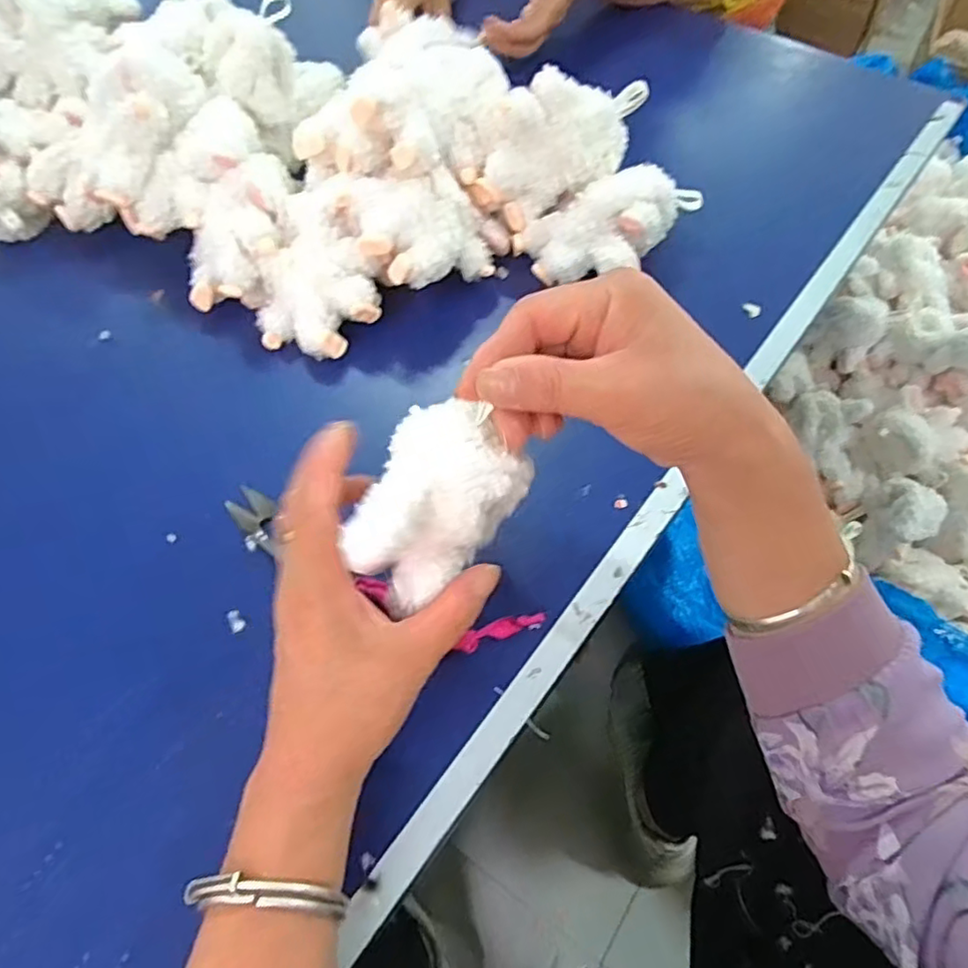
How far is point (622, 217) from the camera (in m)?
0.47
